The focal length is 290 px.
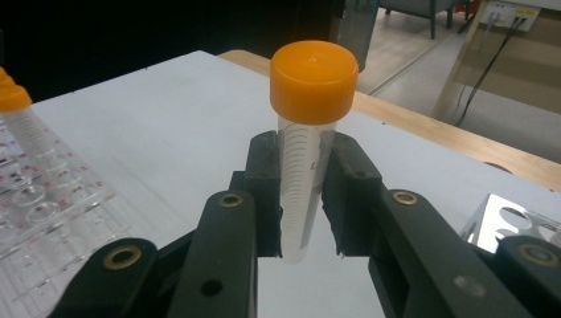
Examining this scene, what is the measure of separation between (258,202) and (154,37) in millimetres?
1128

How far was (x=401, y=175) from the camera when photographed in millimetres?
326

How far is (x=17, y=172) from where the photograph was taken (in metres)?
0.209

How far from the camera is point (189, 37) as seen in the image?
3.825 ft

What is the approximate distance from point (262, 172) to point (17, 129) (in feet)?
0.748

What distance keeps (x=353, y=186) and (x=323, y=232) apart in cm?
19.7

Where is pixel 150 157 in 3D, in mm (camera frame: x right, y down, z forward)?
(-149, -3, 330)

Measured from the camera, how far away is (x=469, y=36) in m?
1.226

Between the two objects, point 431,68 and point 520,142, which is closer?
point 520,142

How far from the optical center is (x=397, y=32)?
3020mm

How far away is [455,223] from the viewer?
0.278m

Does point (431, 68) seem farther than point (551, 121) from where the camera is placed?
Yes

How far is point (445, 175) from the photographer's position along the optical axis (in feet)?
1.082

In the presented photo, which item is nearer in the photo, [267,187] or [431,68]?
[267,187]

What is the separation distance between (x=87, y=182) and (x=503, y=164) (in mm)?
466

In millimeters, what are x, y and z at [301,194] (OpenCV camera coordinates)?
(7, 11, 89)

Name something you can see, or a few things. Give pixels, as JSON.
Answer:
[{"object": "clear tube", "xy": [306, 179]}]

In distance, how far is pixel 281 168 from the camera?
8.2cm
